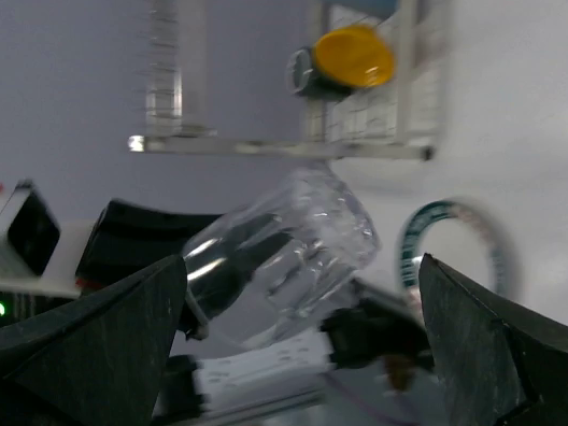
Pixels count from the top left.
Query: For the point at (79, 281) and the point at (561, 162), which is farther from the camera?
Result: point at (561, 162)
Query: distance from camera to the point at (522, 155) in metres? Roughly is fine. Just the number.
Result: 0.49
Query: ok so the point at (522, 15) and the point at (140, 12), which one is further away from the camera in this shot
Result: point at (140, 12)
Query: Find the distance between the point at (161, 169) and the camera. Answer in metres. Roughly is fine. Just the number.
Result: 0.82
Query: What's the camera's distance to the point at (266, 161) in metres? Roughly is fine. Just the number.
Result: 0.90
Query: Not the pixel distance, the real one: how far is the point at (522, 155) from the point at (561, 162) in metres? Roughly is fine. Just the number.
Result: 0.05
